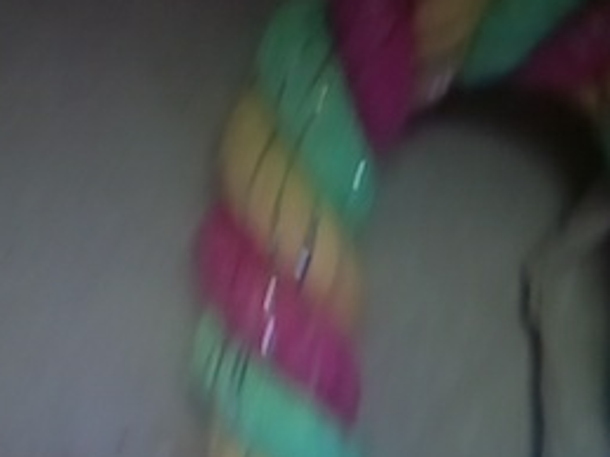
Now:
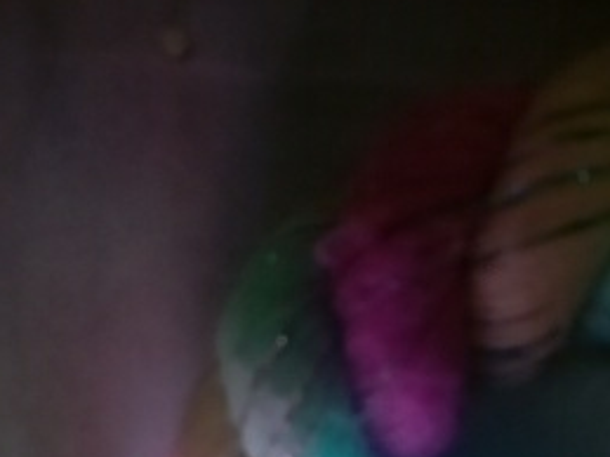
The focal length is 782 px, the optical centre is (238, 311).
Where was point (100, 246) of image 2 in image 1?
[45, 69]
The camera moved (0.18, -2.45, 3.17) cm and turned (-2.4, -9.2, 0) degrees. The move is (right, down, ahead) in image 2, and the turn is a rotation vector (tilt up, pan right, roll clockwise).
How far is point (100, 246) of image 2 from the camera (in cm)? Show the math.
In image 1: (45, 69)
Lens distortion: small
With the camera's turn undone = (45, 69) rotated by (2.4, 9.2, 0) degrees = (172, 39)
Shift in y = 39 - 246 = -207 px
Pixels from centre = 39 - 311 = -272 px
Depth = (focal length * move down - pixels from centre * move ahead) / shift = (782 * (-2.45) - (-272) * 3.17) / (-207) = (-1915.9 - (-862.24)) / (-207) = -1053.66 / (-207) = 5.1 cm
